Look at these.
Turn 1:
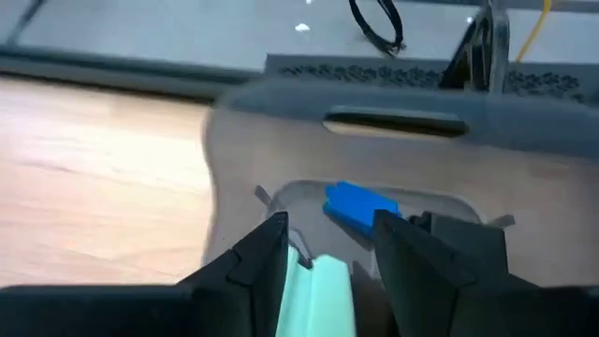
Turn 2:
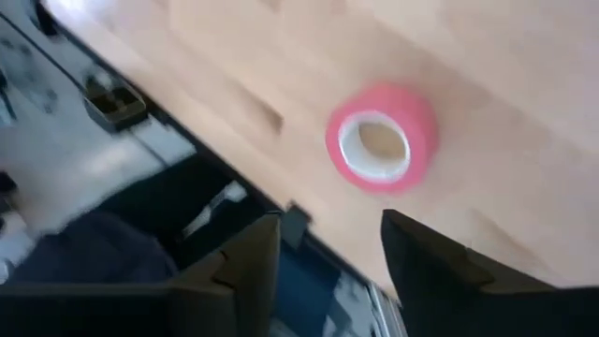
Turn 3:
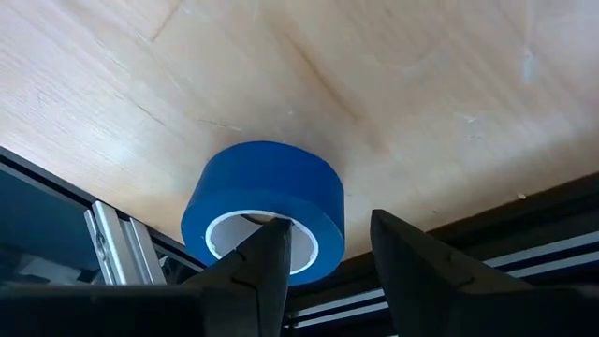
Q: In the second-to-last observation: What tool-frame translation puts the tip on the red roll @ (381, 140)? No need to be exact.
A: 4 centimeters right / 0 centimeters up / 10 centimeters forward
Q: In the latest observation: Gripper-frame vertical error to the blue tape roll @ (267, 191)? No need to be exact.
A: 2 centimeters up
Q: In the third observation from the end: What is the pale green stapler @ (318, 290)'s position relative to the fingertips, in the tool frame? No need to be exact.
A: 0 centimeters left / 4 centimeters down / 1 centimeter forward
